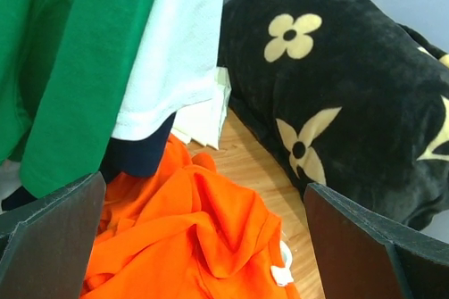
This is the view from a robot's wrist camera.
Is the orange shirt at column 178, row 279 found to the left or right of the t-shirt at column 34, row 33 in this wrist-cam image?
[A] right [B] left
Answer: [A] right
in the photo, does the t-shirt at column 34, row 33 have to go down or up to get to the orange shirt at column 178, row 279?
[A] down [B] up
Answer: [A] down
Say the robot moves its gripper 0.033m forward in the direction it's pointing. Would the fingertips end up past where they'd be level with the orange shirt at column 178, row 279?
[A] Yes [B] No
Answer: [A] Yes
